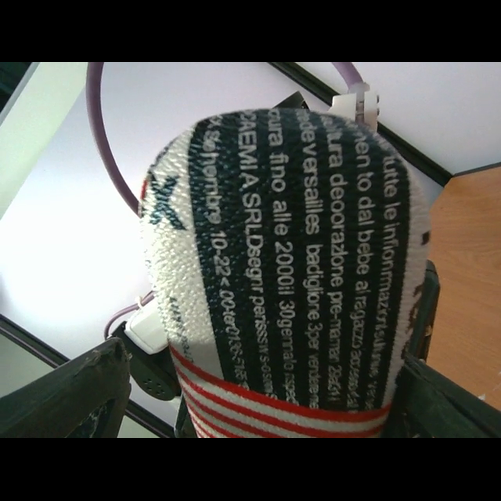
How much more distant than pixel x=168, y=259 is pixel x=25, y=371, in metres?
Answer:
0.790
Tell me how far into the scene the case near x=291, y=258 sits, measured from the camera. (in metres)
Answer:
0.057
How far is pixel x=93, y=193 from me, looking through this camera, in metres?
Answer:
0.801
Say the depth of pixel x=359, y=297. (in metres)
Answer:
0.058
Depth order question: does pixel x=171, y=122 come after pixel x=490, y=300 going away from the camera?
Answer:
Yes.
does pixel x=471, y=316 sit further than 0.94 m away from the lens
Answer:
No.
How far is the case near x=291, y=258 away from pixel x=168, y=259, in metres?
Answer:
0.024
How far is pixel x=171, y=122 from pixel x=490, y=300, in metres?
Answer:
0.767
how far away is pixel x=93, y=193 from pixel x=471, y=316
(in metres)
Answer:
0.849
